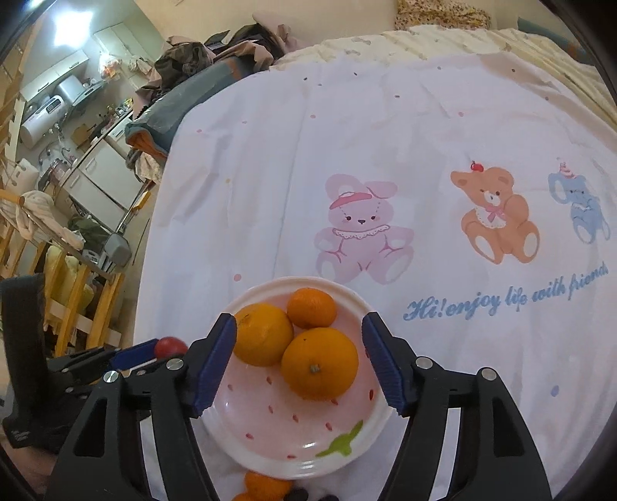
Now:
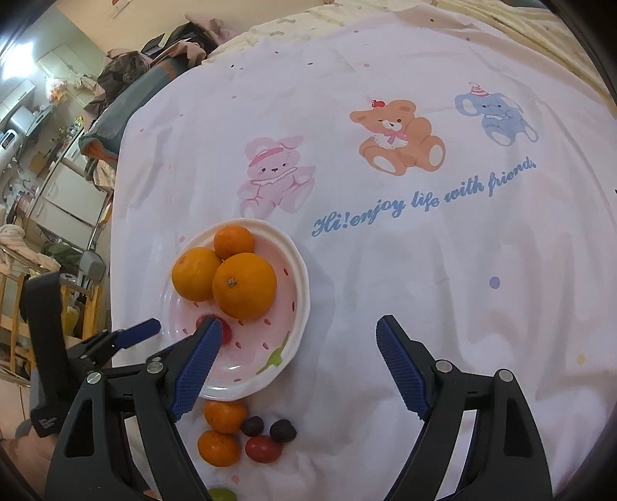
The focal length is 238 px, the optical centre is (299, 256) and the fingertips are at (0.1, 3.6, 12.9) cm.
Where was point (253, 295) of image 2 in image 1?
[332, 380]
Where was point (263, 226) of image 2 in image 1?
[349, 296]
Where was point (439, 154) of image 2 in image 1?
[533, 244]
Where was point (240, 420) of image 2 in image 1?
[285, 492]
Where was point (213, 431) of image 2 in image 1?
[249, 495]
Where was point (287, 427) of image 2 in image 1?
out of view
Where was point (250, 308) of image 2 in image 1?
[325, 393]
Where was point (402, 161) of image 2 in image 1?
[500, 246]
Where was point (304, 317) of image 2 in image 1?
[386, 412]
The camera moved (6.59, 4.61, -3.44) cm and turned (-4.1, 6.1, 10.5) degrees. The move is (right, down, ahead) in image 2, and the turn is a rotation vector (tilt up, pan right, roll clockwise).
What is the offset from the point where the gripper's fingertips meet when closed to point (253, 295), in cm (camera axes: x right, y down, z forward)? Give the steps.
In image 1: (332, 380)
Lens distortion: too large to triangulate
Estimated depth ≈ 20.1 cm
Right of the camera ≈ -4.0 cm
Down from the camera ≈ 3.4 cm
From the fingertips = (right, down, depth) - fingertips = (-4.0, 3.4, 20.1) - (0.1, 3.6, 12.9) = (-4.1, -0.2, 7.2) cm
If I closed now, would that point be between the fingertips? no
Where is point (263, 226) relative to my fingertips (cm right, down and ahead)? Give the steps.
In image 1: (349, 296)
Lens distortion: small
With the camera's turn undone = (349, 296) rotated by (4.1, -6.1, -10.5) degrees = (328, 271)
Disparity in x = 328 - 263 = 65 px
Pixels from centre = 328 - 299 = 29 px
Depth = (focal length · move right - pixels from centre · move ahead) / disparity = (238 · 6.59 - 29 · (-3.44)) / 65 = (1568.42 - (-99.76)) / 65 = 1668.18 / 65 = 25.7 cm
Right of the camera = (x - centre x) · depth / focal length = (263 - 299) · 25.7 / 238 = -3.9 cm
Down from the camera = (y - centre y) · depth / focal length = (226 - 256) · 25.7 / 238 = -3.2 cm
From the fingertips = (right, down, depth) - fingertips = (-3.9, -3.2, 25.7) - (0.1, 3.6, 12.9) = (-4.0, -6.8, 12.8) cm
If I closed now, would that point be between the fingertips? no
